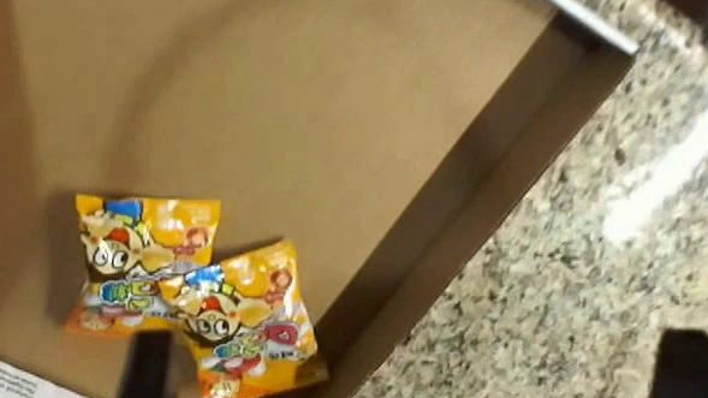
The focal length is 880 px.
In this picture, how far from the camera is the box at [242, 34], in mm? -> 497 millimetres.
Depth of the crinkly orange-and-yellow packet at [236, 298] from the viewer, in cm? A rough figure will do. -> 58 centimetres.
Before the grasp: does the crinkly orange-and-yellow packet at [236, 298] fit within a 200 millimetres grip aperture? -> Yes.
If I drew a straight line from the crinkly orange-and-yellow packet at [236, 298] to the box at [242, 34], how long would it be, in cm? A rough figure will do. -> 17 centimetres.
